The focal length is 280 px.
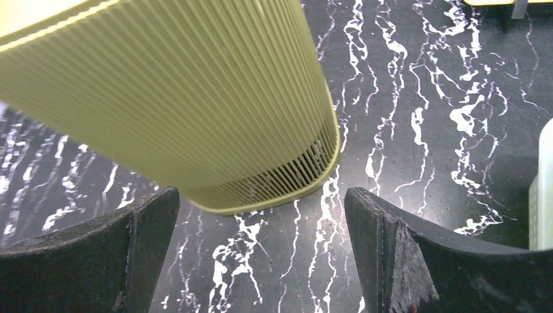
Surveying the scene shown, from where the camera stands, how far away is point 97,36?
14.9 cm

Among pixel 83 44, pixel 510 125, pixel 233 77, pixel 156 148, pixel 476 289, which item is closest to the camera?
pixel 476 289

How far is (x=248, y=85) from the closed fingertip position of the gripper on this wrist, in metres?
0.086

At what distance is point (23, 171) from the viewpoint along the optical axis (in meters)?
0.529

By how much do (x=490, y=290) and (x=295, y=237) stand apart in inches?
12.30

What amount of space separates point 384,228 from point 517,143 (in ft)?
1.106

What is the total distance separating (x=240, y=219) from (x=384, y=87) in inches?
10.72

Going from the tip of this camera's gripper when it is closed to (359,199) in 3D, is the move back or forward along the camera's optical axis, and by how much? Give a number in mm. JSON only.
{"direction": "back", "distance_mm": 25}

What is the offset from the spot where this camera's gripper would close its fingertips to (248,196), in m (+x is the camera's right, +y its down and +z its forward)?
(-0.026, 0.028, 0.194)

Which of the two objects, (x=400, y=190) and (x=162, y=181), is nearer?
(x=162, y=181)

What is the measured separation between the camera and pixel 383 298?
0.329ft

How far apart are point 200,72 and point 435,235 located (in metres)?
0.155

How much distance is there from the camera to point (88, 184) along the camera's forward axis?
1.565ft

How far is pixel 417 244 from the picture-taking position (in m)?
0.078

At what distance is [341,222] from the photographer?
35.1cm

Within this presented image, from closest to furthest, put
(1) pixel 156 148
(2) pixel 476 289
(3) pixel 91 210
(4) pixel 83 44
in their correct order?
(2) pixel 476 289
(4) pixel 83 44
(1) pixel 156 148
(3) pixel 91 210

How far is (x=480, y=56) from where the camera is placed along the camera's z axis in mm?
374

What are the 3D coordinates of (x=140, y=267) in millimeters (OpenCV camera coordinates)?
(-51, 40, 105)

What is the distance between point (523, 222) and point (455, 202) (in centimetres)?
6.6

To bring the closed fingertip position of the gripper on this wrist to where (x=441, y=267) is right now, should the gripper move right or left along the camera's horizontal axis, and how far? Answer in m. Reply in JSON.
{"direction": "right", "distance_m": 0.048}

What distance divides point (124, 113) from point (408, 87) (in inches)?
13.79

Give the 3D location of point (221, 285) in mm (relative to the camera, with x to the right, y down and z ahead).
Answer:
(-72, 163, 364)

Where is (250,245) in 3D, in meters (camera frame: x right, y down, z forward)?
(-0.034, 0.113, 0.371)

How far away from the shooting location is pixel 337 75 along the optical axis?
16.59 inches

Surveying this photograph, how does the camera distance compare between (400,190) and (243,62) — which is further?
(400,190)

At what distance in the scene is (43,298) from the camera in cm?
6.1

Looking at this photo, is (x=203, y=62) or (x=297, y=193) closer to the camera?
(x=203, y=62)
